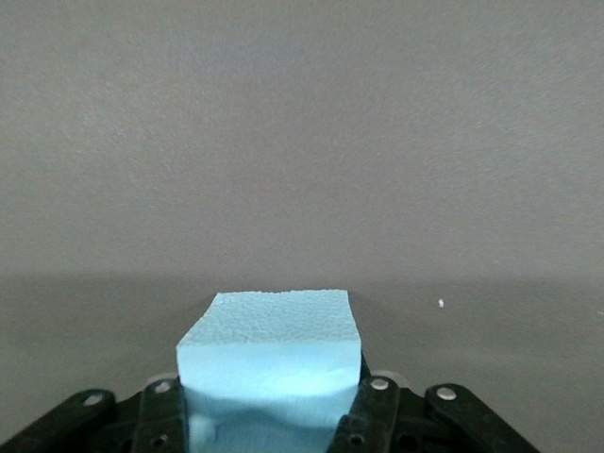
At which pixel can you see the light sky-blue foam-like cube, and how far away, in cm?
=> [271, 362], 10.9 cm
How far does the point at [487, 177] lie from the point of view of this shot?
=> approx. 16.4 cm
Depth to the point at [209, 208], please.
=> approx. 16.9 cm
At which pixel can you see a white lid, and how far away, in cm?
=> I can't answer that: there isn't a white lid in the photo.
